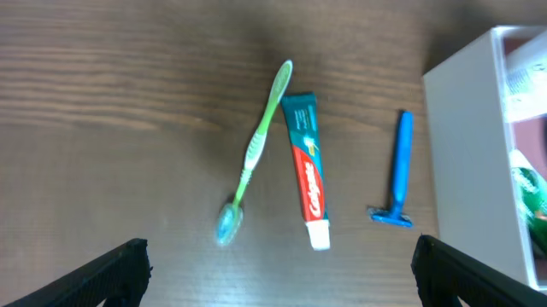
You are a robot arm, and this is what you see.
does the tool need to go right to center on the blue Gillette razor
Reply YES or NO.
YES
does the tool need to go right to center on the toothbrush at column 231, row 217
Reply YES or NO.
NO
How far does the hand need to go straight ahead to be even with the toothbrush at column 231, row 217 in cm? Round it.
12 cm
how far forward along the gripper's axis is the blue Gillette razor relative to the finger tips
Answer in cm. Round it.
14 cm
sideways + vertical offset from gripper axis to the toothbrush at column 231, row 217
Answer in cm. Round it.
left: 4 cm, down: 8 cm
